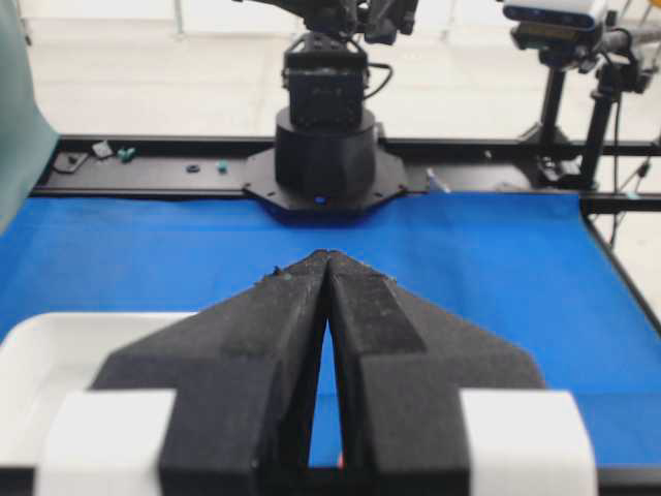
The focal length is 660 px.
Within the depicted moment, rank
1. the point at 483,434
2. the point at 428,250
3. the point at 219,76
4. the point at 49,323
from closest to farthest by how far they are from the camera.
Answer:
1. the point at 483,434
2. the point at 49,323
3. the point at 428,250
4. the point at 219,76

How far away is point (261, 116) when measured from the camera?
3.08 metres

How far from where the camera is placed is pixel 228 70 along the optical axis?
3.67 m

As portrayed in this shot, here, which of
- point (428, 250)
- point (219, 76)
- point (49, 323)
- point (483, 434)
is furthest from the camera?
point (219, 76)

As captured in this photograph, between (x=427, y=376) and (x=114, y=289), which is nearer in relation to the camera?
(x=427, y=376)

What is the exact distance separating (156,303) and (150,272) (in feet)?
0.18

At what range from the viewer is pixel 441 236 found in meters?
0.74

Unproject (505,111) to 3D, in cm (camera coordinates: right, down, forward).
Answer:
(89.8, -63.8, 315.7)

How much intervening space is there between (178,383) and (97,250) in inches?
25.36

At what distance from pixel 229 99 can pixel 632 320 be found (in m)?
2.86

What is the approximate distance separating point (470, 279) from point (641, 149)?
0.39 metres

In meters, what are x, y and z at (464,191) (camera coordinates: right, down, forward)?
(0.180, -0.064, 0.812)

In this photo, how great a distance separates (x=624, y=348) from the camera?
1.904 ft

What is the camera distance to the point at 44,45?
401.9cm

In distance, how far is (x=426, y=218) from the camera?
770mm

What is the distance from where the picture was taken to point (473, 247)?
28.30 inches

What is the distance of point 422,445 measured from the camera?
0.08 metres

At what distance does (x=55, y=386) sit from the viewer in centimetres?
52.1

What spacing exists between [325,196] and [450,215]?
0.15m

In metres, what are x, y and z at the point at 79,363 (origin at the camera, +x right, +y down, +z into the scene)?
(-0.196, 0.098, 0.537)

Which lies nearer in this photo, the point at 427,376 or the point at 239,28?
the point at 427,376

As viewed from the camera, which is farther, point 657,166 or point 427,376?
point 657,166
